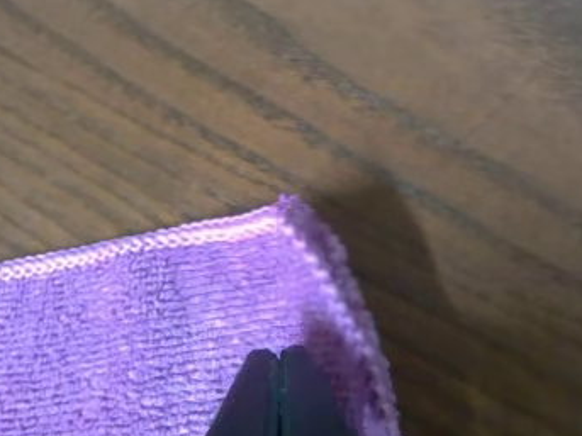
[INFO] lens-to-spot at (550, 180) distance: 11.1 cm
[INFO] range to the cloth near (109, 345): 11.9 cm
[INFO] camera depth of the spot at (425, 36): 12.6 cm
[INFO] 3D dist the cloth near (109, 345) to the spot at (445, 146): 8.4 cm
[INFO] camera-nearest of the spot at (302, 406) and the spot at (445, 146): the spot at (302, 406)
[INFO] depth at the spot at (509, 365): 10.4 cm
